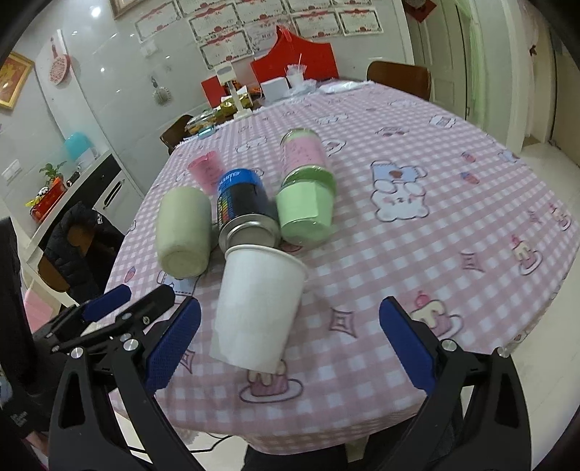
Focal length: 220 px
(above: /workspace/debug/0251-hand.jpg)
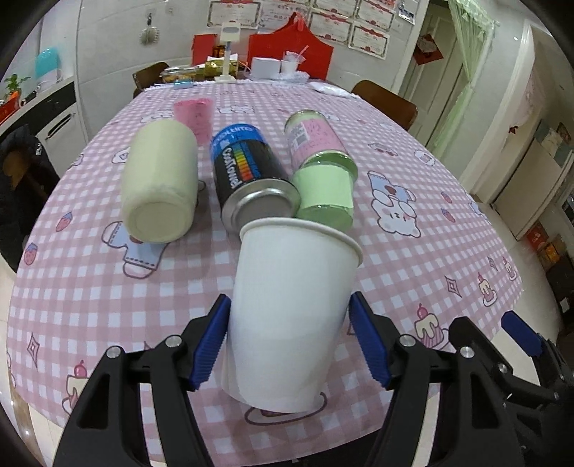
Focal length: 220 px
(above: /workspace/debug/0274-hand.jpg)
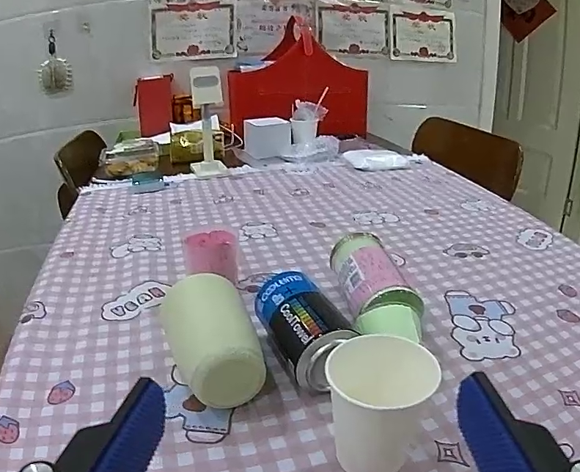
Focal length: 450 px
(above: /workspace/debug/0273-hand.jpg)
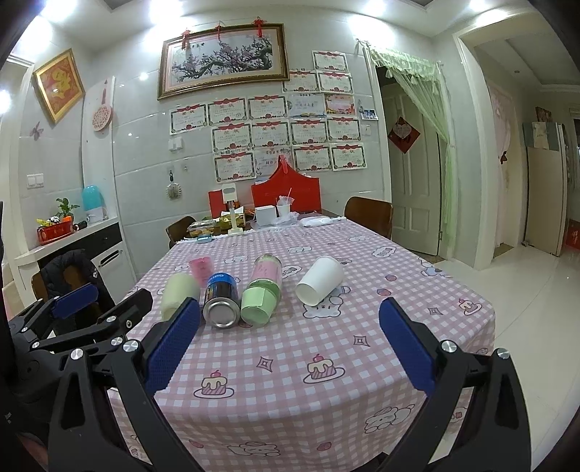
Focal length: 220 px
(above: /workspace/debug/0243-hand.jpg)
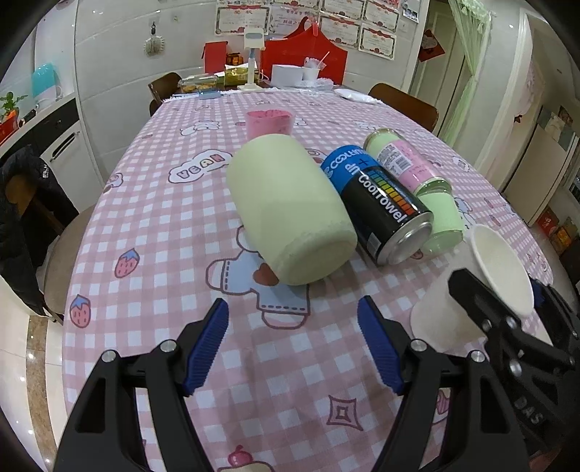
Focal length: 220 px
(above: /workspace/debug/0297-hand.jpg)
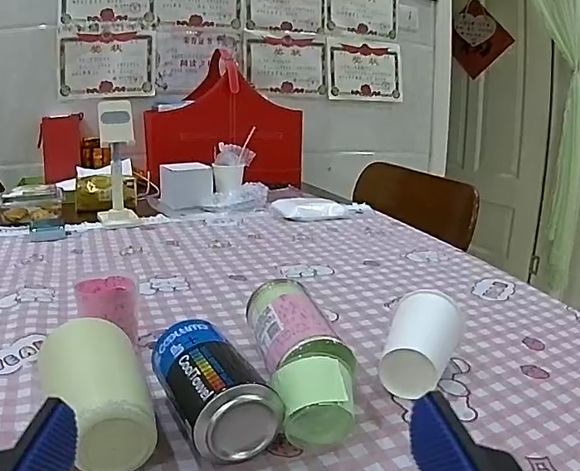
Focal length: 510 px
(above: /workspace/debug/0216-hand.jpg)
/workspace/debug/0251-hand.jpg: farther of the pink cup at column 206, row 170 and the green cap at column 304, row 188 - the pink cup
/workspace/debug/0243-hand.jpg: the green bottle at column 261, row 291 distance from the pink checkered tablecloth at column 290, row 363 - 0.136 meters
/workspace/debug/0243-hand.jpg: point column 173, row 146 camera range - 1.315 meters
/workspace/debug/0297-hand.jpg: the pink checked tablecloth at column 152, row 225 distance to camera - 0.192 meters
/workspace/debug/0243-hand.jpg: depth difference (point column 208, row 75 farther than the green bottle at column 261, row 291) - 0.843 meters
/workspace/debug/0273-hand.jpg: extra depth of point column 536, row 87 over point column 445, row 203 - 1.383 meters
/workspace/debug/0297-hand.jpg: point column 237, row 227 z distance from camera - 0.203 meters
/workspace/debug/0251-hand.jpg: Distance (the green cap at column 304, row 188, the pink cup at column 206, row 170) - 0.207 meters
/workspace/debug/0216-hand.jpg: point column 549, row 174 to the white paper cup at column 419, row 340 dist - 2.244 meters
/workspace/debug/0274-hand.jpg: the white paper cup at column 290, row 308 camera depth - 0.090 meters
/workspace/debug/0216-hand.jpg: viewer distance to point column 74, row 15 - 1.241 meters
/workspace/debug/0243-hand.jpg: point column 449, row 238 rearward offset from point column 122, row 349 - 1.866 meters
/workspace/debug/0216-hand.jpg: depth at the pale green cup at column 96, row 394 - 0.285 meters
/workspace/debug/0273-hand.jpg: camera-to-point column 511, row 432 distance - 0.080 meters
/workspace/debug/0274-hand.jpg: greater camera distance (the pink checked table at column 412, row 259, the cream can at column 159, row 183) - the pink checked table
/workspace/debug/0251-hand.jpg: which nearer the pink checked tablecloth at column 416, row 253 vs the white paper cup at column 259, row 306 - the white paper cup
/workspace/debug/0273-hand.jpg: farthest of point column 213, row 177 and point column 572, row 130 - point column 572, row 130
